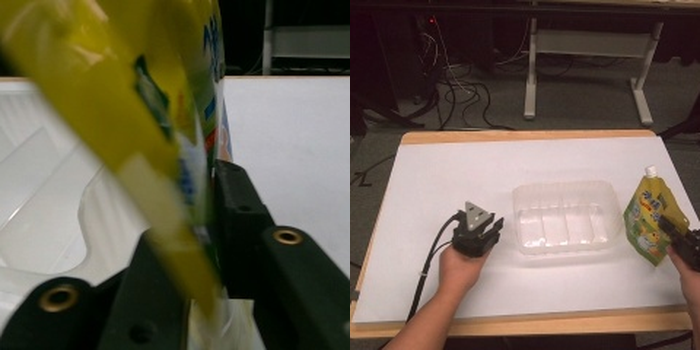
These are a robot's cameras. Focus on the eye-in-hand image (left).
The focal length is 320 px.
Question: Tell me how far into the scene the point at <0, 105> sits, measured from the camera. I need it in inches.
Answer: 11.9 inches

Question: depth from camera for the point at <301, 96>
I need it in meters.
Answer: 0.388 meters

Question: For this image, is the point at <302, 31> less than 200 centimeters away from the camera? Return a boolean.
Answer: True

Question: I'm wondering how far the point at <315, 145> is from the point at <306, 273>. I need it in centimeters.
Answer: 27.9 centimeters

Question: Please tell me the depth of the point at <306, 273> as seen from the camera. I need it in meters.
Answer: 0.058 meters

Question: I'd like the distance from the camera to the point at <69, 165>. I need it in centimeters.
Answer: 32.6 centimeters

